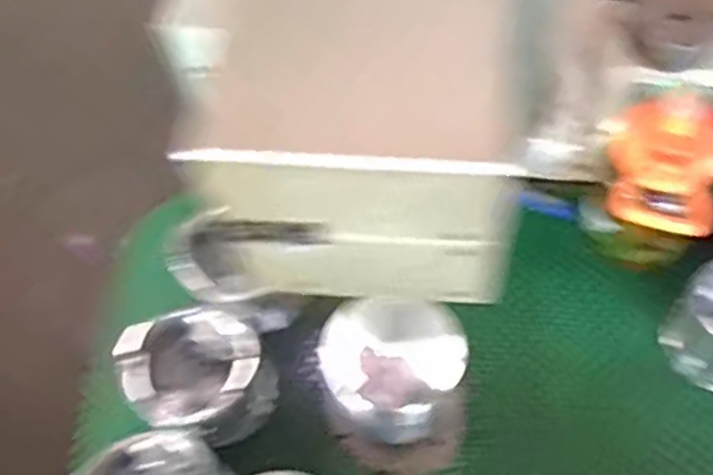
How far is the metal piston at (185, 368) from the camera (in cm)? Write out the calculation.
Edges: (117, 376), (278, 376)
Physical span: about 12.5 cm
Span in pixels = 278 - 117 = 161 px
Focal length: about 760 px
Distance = focal length * physical span / span in pixels = 760 * 12.5 / 161 = 59.0 cm
